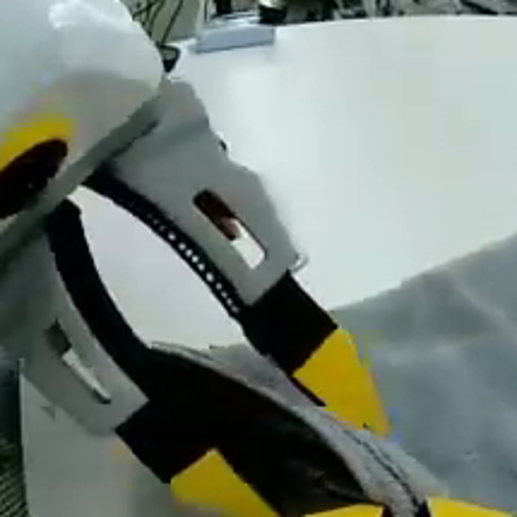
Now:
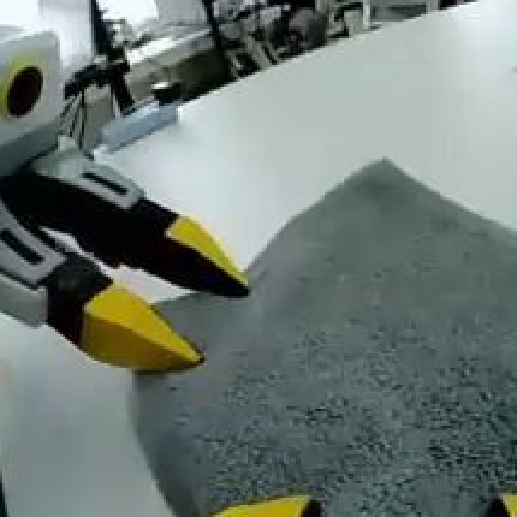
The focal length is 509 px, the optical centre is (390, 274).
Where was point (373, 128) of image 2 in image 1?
[460, 134]
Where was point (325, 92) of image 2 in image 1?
[428, 74]
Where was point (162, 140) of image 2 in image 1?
[254, 60]
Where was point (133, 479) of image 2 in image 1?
hidden
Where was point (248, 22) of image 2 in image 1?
out of view
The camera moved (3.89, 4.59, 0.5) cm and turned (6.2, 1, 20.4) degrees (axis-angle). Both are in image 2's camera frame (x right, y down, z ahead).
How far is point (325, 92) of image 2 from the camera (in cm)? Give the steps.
Same point in image 1: (428, 74)
Lens distortion: too large to triangulate
Depth ≈ 57.9 cm
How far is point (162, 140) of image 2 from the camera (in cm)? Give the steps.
Same point in image 1: (254, 60)
Lens distortion: too large to triangulate
Depth ≈ 58.8 cm
